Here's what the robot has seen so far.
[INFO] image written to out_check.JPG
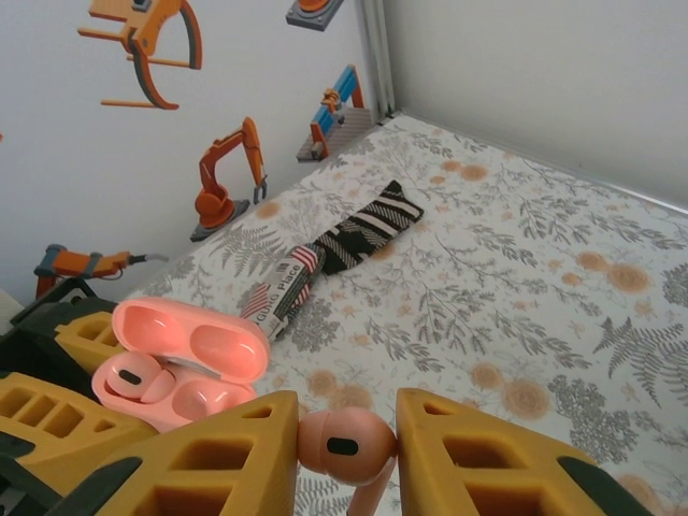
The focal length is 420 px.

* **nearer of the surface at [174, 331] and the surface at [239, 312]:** the surface at [174, 331]
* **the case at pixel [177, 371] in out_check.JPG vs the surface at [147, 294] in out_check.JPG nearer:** the case at pixel [177, 371] in out_check.JPG
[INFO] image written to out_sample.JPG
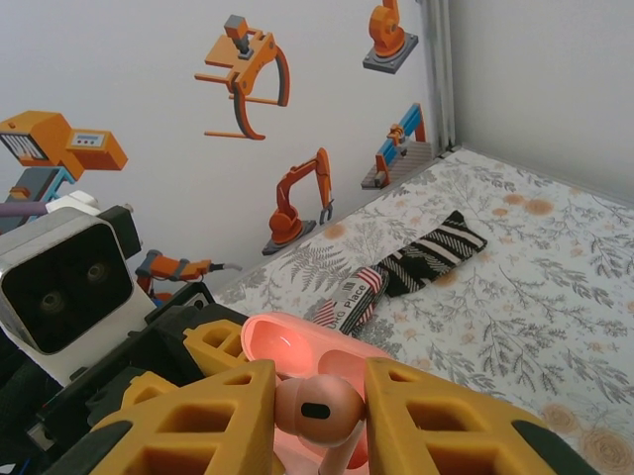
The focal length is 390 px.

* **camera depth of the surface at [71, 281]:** 14 centimetres
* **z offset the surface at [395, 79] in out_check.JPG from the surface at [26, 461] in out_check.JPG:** 73 centimetres
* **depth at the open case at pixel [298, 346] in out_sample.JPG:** 14 centimetres
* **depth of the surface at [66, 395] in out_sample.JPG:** 15 centimetres
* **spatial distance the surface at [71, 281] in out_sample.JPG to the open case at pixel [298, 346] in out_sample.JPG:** 9 centimetres
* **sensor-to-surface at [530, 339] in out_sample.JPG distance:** 45 centimetres
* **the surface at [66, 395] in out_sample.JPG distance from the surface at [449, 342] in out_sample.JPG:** 42 centimetres
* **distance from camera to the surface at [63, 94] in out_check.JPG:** 53 centimetres
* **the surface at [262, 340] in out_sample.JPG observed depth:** 14 centimetres
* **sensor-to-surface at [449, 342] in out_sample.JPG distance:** 47 centimetres
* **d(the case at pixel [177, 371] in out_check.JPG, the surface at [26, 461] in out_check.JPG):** 5 centimetres
